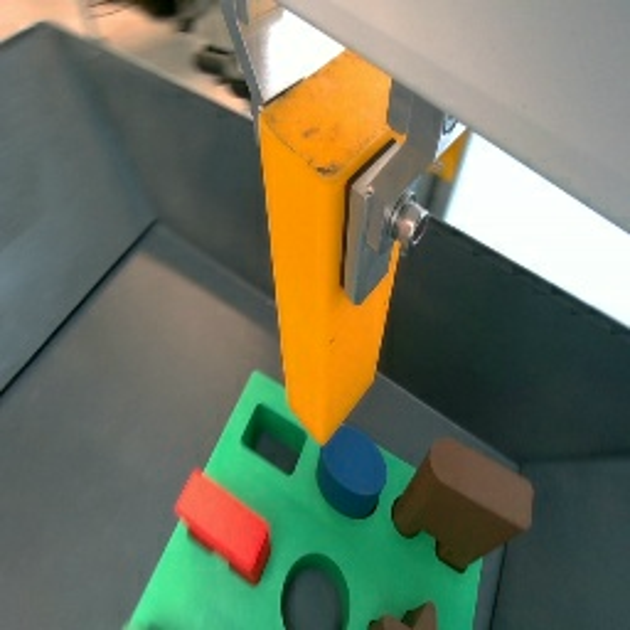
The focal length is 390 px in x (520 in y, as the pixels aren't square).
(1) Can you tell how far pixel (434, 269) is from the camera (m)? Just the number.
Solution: 0.355
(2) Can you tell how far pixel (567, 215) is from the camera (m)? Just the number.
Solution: 0.413
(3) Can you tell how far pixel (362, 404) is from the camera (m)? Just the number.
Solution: 0.416
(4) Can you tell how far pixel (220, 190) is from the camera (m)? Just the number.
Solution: 0.441
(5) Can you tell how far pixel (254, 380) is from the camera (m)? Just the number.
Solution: 0.368
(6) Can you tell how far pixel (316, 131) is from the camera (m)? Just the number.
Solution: 0.124
